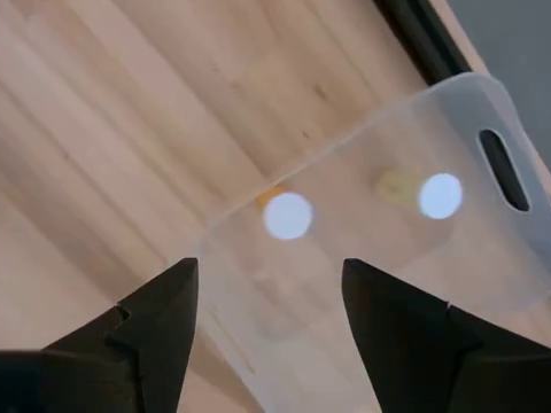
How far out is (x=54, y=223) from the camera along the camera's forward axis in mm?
246

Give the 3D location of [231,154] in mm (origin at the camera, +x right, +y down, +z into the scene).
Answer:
(-32, -37, 260)

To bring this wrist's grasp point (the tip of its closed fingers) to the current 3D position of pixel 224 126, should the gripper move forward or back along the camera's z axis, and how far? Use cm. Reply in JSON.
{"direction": "forward", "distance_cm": 14.6}

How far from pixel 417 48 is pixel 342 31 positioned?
0.177ft

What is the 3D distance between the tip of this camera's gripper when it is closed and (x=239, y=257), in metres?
0.170

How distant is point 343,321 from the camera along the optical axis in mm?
304

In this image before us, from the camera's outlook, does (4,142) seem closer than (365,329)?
No

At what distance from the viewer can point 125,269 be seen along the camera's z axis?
0.261 meters

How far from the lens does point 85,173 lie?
0.243 meters

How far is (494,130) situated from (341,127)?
3.64 inches

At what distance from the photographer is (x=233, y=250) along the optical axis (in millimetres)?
274

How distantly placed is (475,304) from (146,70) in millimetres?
317

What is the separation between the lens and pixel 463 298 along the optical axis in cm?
32.0

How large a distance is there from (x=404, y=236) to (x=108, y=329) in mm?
270

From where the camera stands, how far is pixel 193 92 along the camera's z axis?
0.247 meters

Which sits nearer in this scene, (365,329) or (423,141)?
(365,329)

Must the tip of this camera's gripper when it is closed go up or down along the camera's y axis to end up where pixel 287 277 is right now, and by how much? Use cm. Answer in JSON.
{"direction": "down", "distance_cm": 3.5}

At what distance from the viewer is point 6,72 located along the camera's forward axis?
22.2 centimetres

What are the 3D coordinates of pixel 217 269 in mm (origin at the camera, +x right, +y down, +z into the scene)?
(-44, 47, 274)

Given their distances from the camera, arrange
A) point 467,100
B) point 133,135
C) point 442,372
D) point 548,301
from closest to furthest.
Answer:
point 442,372
point 467,100
point 133,135
point 548,301

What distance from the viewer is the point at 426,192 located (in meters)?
0.221

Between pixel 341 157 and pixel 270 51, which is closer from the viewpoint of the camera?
pixel 270 51

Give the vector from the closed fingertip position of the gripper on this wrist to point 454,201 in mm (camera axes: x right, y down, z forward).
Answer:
(103, -22, 116)

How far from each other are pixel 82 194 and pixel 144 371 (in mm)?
221

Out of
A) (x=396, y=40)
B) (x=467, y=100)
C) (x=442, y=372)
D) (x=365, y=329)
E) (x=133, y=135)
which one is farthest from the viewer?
(x=396, y=40)

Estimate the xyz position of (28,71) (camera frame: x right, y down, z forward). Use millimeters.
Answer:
(-160, -88, 225)

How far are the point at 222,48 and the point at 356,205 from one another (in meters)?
0.148
